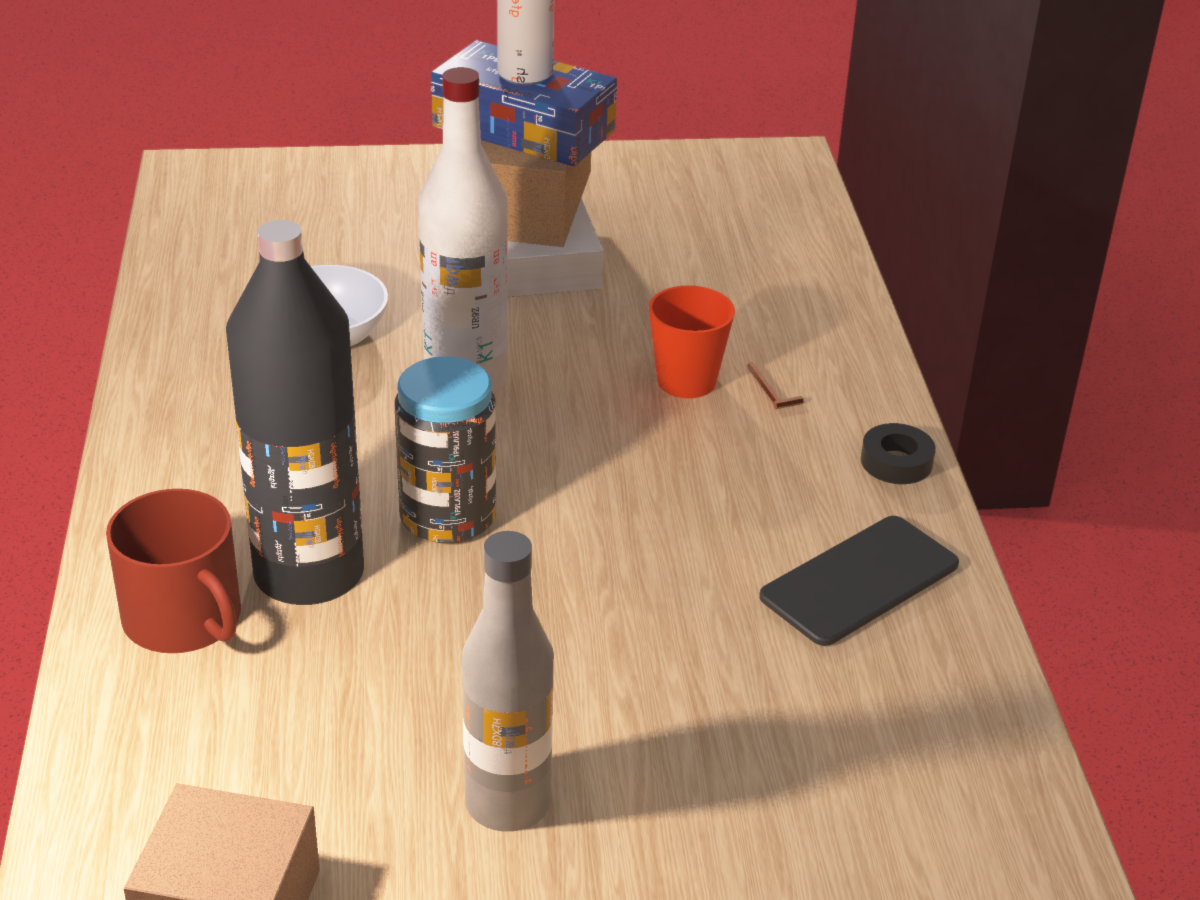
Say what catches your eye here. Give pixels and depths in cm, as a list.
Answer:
- hex key [771, 392]: 168.3 cm
- jar [446, 449]: 144.7 cm

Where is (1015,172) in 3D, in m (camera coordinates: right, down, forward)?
(0.544, -0.364, 2.436)

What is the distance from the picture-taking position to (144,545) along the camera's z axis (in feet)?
4.714

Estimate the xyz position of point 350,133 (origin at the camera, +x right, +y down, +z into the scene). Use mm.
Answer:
(-493, -626, 3675)

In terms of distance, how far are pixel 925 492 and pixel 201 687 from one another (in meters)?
0.625

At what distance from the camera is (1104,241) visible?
2.515 m

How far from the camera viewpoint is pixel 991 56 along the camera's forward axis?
8.166 ft

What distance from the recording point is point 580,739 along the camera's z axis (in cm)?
134.4

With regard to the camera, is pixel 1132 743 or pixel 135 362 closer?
pixel 135 362

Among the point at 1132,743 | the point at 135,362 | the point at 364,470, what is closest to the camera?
the point at 364,470

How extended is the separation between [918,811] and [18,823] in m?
0.619

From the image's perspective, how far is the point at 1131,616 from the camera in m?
2.613

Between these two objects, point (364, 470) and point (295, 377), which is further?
point (364, 470)

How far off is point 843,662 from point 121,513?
558 mm

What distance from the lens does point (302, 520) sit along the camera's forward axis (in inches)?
55.01

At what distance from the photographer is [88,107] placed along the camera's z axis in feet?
12.232

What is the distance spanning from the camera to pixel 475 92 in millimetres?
1516

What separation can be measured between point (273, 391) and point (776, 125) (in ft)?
8.450
